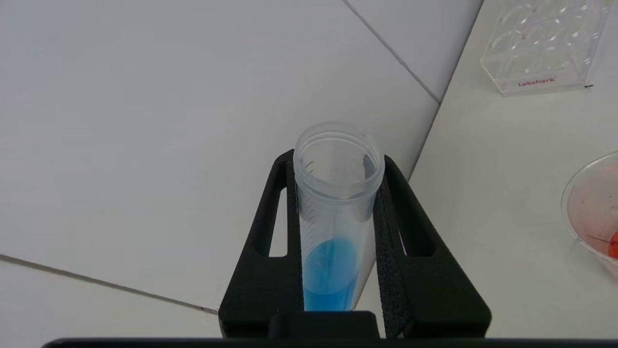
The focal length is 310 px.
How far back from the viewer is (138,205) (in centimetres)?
29.3

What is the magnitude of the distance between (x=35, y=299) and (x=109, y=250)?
63 mm

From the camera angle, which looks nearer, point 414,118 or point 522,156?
point 522,156

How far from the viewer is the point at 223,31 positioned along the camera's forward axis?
0.32 meters

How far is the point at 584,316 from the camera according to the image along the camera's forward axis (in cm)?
26.5

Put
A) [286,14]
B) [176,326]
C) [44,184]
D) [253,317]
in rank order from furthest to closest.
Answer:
[286,14], [176,326], [44,184], [253,317]

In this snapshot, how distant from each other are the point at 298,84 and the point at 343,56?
0.263 feet

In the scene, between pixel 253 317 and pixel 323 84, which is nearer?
pixel 253 317

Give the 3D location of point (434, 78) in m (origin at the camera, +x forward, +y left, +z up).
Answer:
(0.503, -0.208, 0.152)

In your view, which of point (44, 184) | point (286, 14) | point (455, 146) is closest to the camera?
point (44, 184)

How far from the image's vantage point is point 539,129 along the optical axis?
1.208ft

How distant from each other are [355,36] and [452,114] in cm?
19.5

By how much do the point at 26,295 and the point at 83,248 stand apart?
5.1 cm

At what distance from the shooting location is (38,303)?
25.9 centimetres

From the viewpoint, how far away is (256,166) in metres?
0.35

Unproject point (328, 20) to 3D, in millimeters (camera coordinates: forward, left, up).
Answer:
(386, -28, 188)

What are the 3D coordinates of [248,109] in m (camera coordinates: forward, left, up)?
(0.343, 0.063, 0.068)

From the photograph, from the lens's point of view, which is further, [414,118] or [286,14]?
[414,118]

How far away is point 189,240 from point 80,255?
0.302 ft

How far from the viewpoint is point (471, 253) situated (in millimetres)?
362

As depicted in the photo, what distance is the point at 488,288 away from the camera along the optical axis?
0.33 metres

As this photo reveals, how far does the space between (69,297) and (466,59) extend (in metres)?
0.60

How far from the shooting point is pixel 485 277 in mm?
338
